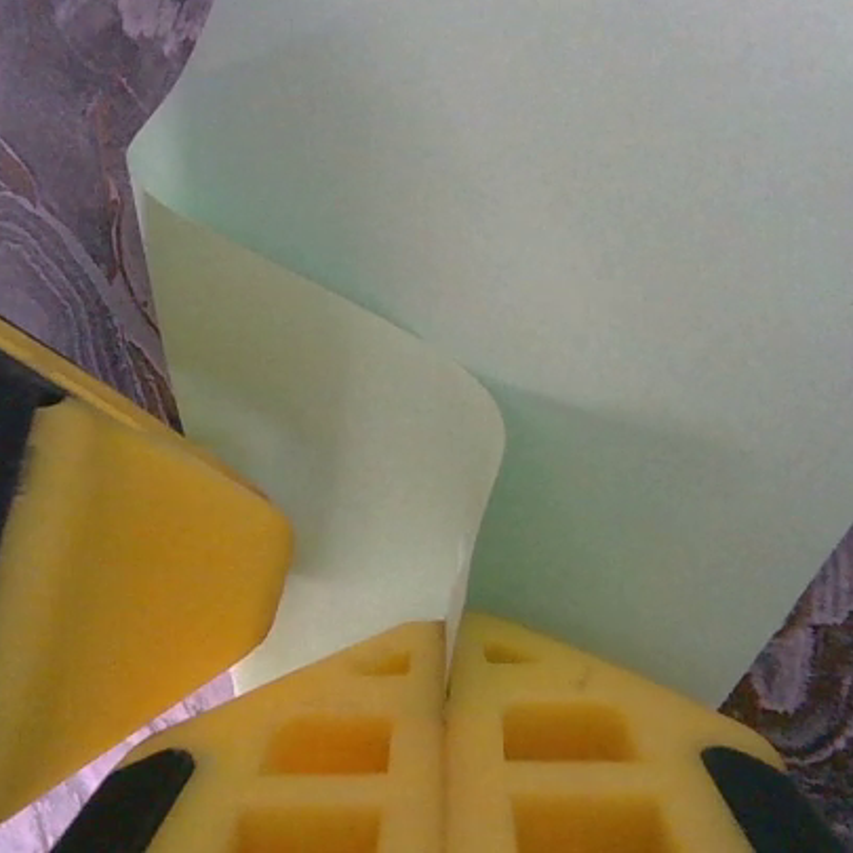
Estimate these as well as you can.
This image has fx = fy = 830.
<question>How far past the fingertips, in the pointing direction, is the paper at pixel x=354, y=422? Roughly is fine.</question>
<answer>Approx. 2 centimetres.</answer>
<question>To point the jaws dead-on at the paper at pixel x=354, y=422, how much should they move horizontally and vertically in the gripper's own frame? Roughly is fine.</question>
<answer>It's 1 centimetre left and 2 centimetres up.</answer>
